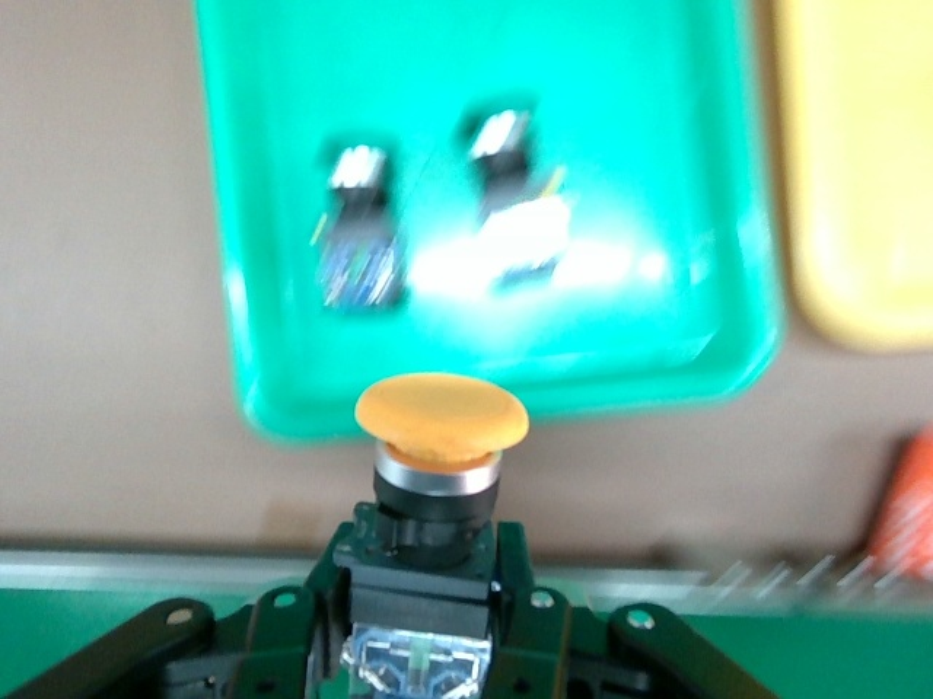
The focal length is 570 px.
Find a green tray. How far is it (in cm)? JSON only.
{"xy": [656, 312], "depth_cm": 27.4}
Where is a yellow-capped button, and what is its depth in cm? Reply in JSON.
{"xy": [448, 421], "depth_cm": 12.4}
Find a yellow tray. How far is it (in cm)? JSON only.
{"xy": [856, 57], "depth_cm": 26.5}
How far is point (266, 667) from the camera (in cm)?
9.0
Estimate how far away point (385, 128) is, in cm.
28.6
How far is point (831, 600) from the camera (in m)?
0.202
